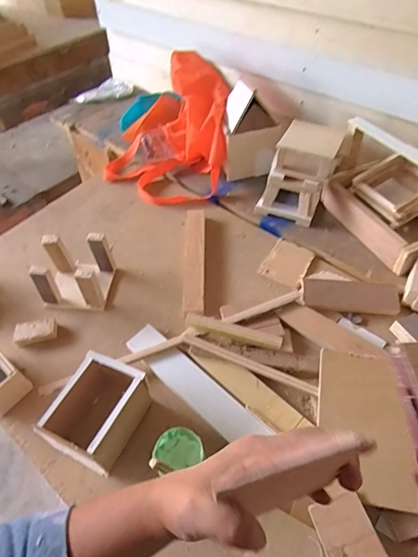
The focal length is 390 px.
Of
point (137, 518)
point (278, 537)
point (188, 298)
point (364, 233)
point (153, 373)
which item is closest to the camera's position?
point (137, 518)

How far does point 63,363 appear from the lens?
1.950 feet

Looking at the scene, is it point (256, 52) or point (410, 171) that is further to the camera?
point (256, 52)

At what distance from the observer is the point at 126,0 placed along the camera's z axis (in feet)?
3.407

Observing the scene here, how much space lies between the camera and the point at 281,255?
704 millimetres

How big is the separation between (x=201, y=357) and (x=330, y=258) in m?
0.296

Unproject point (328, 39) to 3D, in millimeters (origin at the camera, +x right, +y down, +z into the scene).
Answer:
(224, -448, 740)

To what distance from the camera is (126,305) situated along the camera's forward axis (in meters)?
0.658

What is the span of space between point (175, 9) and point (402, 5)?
21.09 inches

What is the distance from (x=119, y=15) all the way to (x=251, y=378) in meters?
1.061

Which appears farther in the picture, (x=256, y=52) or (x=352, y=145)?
(x=256, y=52)

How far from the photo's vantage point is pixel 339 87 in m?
0.785

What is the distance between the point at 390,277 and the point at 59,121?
918 mm

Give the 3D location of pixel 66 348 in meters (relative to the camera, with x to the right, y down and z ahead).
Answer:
(-0.221, 0.109, 0.612)

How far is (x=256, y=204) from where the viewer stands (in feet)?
2.578

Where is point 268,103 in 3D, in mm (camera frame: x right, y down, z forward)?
(123, -361, 814)

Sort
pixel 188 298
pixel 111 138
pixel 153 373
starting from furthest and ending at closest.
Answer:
pixel 111 138, pixel 188 298, pixel 153 373

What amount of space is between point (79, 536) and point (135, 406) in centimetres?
20.3

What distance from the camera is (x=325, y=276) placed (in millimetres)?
659

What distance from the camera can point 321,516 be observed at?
0.439 m

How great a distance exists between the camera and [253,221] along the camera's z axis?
0.775 meters

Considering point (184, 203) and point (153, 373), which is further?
point (184, 203)

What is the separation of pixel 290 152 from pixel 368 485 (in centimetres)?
52.6
